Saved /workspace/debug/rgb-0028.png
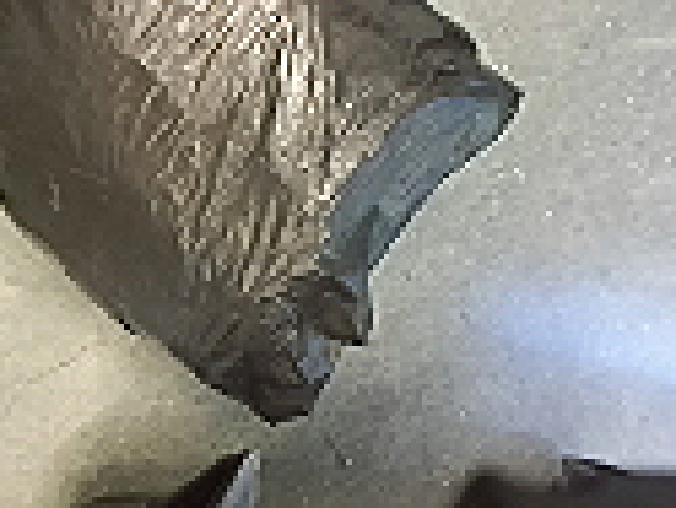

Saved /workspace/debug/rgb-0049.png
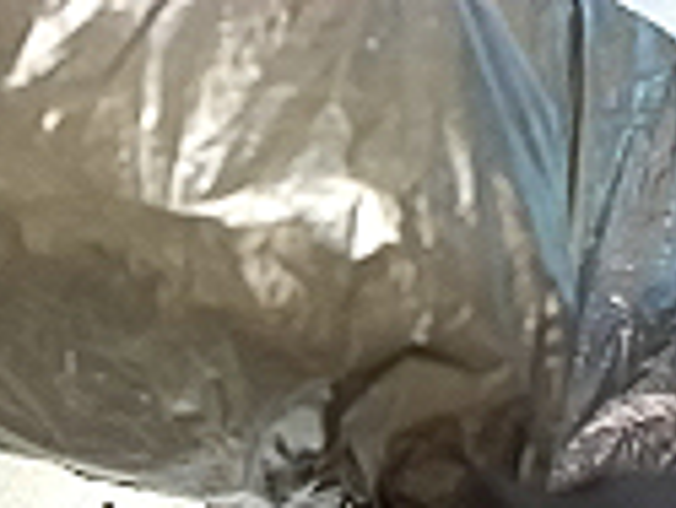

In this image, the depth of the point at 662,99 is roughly 13.5 cm.
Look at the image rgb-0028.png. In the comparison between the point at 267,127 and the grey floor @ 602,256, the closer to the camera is the point at 267,127.
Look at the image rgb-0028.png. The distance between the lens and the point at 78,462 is 41.4 cm.
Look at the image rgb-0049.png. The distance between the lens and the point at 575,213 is 12.1 cm.
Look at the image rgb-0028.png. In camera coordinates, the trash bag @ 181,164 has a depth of 23.5 cm.
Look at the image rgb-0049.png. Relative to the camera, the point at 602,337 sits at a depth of 12.7 cm.
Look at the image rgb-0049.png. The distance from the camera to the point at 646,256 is 13.3 cm.
